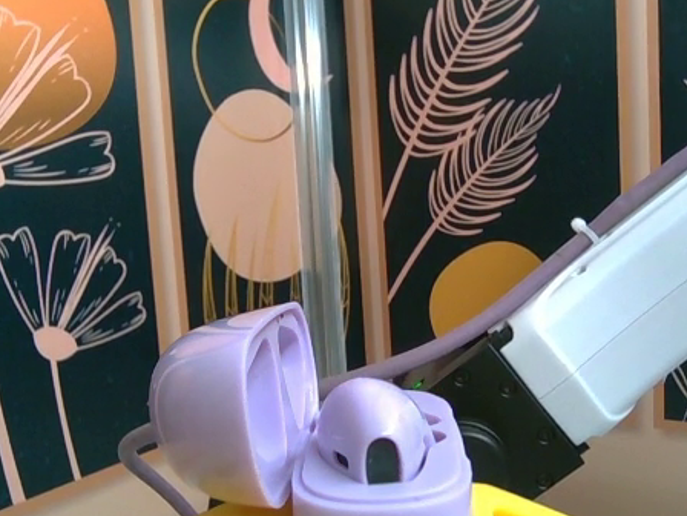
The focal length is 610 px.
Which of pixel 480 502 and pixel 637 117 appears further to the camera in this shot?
pixel 637 117

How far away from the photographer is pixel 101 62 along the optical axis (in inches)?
24.81

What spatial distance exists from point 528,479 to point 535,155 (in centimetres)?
55.6

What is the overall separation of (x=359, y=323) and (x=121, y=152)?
39.2cm

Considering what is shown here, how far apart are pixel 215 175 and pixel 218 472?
2.315 feet

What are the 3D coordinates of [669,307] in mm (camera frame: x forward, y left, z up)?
(211, -118, -18)

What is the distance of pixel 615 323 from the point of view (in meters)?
0.213

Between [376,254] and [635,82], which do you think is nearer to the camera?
[635,82]

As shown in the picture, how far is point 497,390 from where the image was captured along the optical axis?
8.51 inches

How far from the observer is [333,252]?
2.853ft

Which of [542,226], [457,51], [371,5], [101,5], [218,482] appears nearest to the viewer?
[218,482]

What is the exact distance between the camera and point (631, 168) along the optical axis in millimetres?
650

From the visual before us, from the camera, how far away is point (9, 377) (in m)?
0.540

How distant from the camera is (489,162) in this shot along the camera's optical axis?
74.3 cm

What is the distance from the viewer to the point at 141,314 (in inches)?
25.77

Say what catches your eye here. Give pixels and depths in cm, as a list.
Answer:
- lid (223, 406): 6.6 cm

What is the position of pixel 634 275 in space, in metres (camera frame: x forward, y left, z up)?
(0.212, -0.105, -0.006)

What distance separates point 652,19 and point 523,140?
0.590ft
